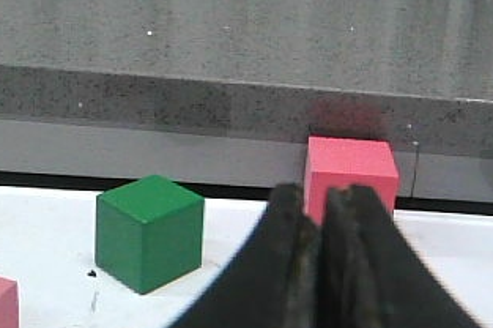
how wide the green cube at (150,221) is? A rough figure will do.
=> 6 centimetres
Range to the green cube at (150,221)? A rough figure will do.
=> 46 centimetres
